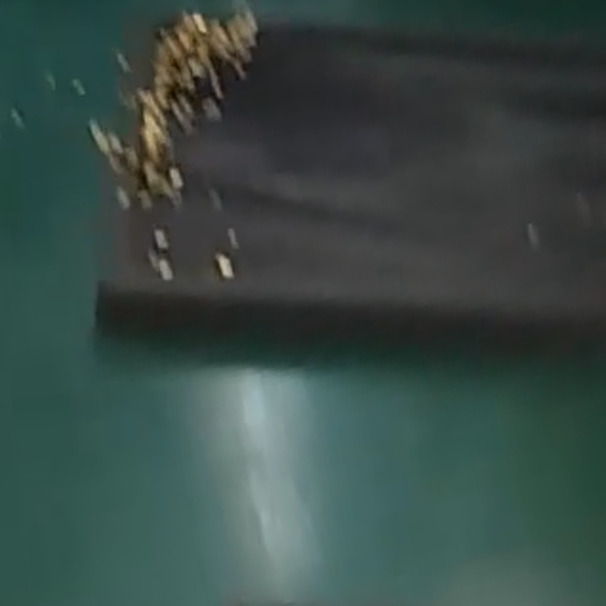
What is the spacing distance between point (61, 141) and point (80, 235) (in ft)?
0.161

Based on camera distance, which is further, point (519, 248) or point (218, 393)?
point (519, 248)

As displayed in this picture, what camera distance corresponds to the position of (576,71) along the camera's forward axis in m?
0.477

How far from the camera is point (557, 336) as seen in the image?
1.277 feet

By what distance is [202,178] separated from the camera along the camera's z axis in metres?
0.415

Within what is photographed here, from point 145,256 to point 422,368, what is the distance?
0.102 metres

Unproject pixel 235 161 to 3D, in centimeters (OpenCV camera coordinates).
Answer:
(-2.5, -5.3, 42.2)

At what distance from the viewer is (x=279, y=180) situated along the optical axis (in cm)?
41.8

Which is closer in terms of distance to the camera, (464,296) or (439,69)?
(464,296)

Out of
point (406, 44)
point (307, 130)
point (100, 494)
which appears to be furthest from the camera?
point (406, 44)

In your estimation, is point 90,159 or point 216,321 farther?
point 90,159

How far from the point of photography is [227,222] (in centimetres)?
40.3

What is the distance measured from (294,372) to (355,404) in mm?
23

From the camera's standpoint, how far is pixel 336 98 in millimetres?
452

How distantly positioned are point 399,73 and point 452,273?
11.4cm

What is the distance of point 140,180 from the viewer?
0.410 metres

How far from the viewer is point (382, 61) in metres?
0.473

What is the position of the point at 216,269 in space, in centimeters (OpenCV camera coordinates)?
(-3.0, -1.2, 39.2)

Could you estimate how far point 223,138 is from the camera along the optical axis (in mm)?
432

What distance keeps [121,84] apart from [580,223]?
18.1 cm

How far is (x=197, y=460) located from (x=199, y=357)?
34mm

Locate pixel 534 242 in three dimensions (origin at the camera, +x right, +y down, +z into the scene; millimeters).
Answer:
(84, -22, 412)

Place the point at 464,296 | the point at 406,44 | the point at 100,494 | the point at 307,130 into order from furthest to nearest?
the point at 406,44
the point at 307,130
the point at 464,296
the point at 100,494
